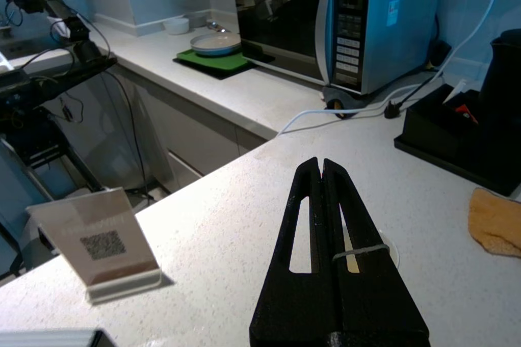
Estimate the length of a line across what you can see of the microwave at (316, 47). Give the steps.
Actual span: about 57.2 cm
Endpoints: (242, 47), (428, 47)
Span in pixels = 428 - 242 = 186 px
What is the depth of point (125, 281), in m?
0.471
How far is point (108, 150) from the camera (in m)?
1.715
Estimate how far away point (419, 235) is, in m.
0.518
